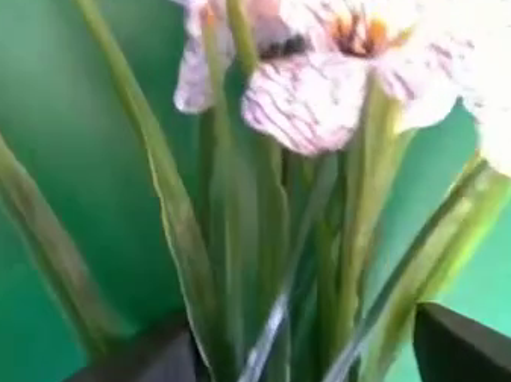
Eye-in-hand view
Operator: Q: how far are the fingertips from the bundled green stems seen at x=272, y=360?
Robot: 0.012 m from the fingertips.
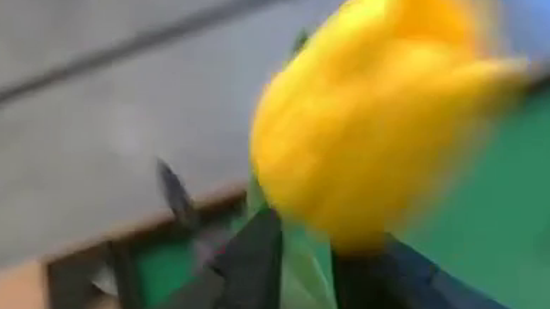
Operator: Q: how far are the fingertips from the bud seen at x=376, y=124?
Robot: 0.041 m from the fingertips.
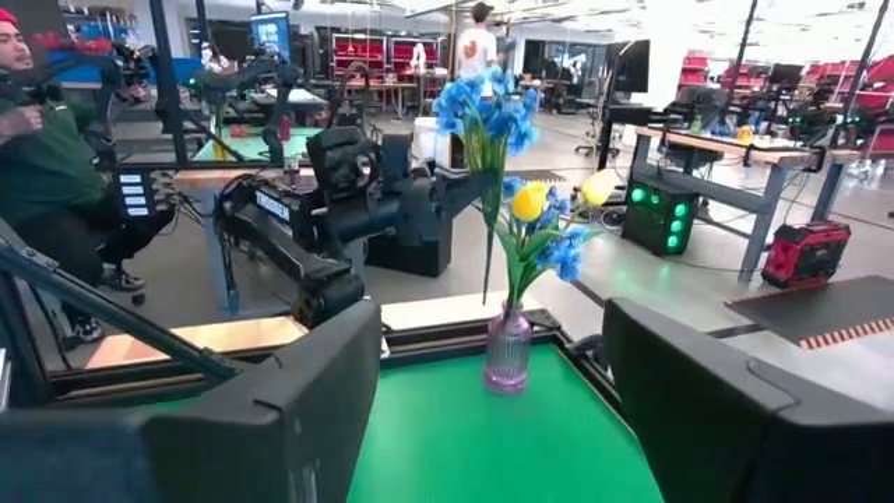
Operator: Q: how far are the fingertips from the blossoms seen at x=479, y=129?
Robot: 0.409 m from the fingertips.
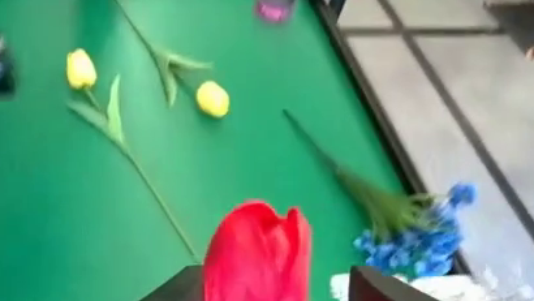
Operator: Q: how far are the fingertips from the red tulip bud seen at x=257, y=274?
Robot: 0.006 m from the fingertips.
